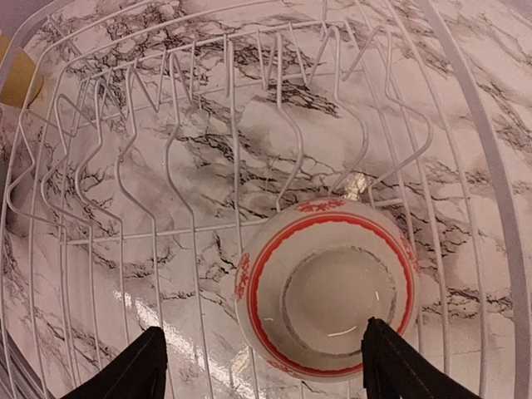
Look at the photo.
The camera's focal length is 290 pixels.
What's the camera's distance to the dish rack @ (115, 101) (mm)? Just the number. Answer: 260
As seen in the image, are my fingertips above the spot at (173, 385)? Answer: yes
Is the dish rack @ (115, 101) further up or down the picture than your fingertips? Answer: up
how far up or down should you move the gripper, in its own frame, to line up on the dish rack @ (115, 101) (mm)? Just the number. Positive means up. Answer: 63
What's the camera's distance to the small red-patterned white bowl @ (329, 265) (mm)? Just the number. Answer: 113
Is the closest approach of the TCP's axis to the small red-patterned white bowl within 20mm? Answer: no
